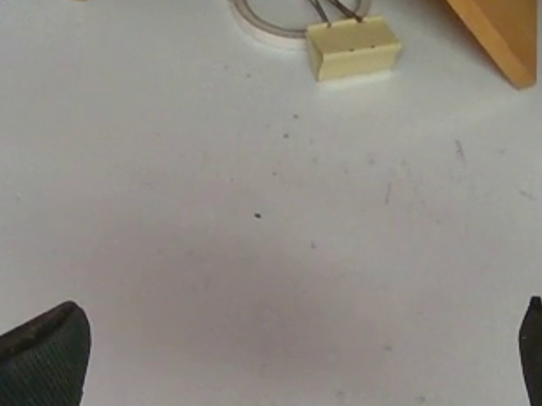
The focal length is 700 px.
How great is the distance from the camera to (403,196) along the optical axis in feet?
1.237

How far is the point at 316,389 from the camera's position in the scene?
0.308 metres

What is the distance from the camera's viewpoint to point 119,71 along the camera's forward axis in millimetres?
425

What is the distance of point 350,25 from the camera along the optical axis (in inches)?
16.84

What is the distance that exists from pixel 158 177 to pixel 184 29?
0.122 metres

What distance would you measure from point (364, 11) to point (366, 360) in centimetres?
24.4

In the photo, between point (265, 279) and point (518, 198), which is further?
point (518, 198)

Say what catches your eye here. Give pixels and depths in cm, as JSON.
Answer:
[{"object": "binder clip", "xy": [352, 46], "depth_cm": 41.5}]

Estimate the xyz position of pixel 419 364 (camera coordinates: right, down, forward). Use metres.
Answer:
(0.069, 0.075, 0.318)

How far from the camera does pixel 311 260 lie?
0.350 m

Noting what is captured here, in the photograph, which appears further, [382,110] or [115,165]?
[382,110]

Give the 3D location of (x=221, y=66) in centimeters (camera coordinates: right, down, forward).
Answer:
(-3.0, -8.3, 43.2)

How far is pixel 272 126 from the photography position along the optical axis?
1.324ft

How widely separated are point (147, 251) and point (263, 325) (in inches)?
2.78

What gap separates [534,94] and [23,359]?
15.25 inches

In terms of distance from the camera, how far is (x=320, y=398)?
1.004 ft

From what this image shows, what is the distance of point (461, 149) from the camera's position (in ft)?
1.311

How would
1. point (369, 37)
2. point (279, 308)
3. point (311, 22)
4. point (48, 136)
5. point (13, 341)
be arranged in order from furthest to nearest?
point (311, 22), point (369, 37), point (48, 136), point (279, 308), point (13, 341)
